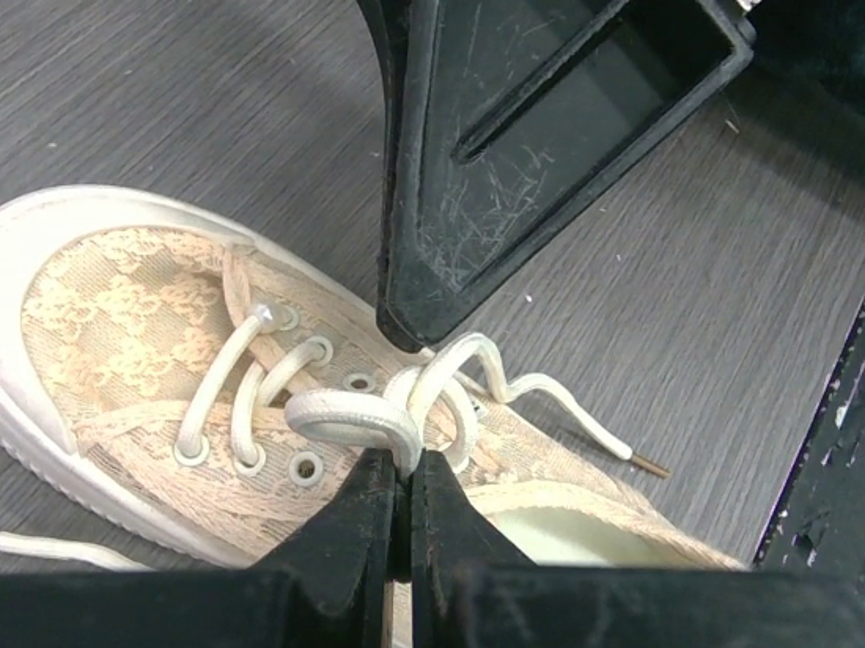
### Ignoring left-right and up-down, how far ahead of the fingers along the gripper's axis is the shoe at pixel 164,360? In m, please. Digits only.
0.049

### What side-to-side motion aligns the claw with the shoe at pixel 164,360? In m, please. Digits only. Count left as positive.
0.069

